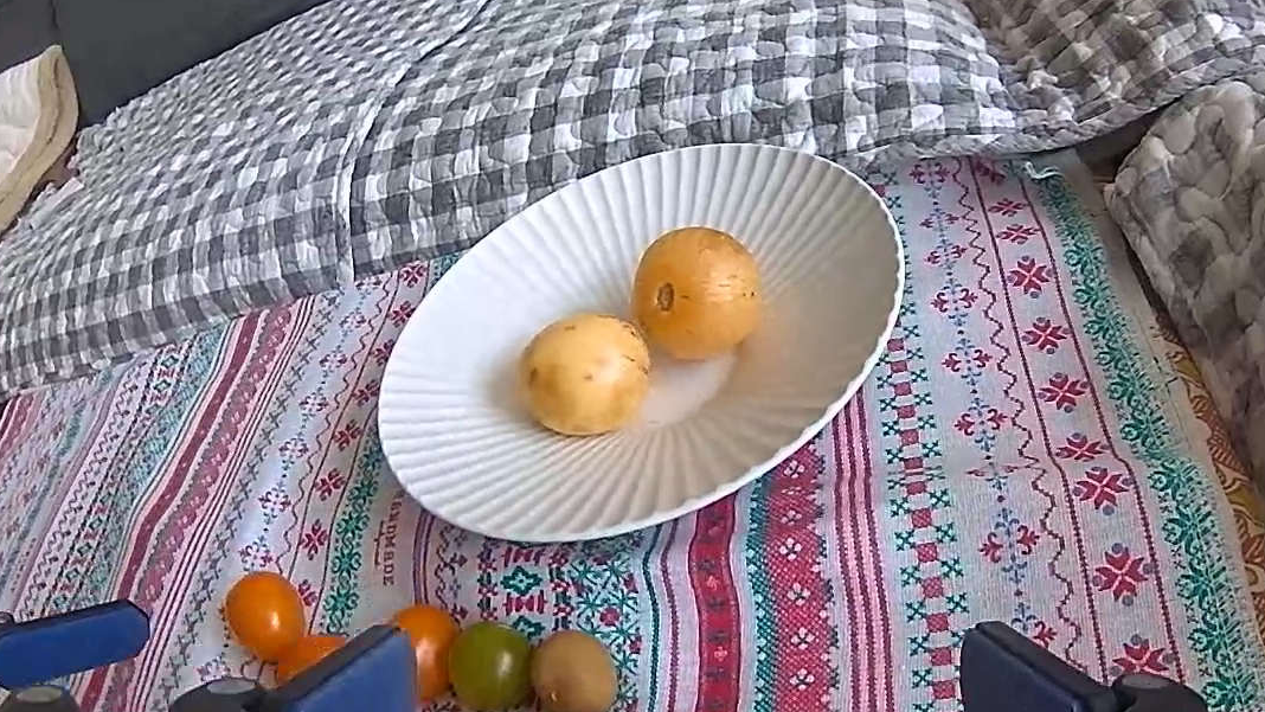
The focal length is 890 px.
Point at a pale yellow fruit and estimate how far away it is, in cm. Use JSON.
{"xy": [586, 373], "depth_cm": 31.9}
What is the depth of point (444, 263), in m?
0.461
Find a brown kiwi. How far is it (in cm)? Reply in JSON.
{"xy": [575, 673], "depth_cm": 26.0}
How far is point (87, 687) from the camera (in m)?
0.345
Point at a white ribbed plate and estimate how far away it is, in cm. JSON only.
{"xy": [815, 205], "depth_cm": 35.1}
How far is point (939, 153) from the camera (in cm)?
35.3
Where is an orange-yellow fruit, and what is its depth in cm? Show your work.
Position in the image: (697, 294)
Edge pixels: (696, 226), (696, 361)
Span in pixels = 361 - 226 = 135 px
Real span ≈ 5.2 cm
Depth = focal length * real span / span in pixels = 890 * 5.2 / 135 = 34.3 cm
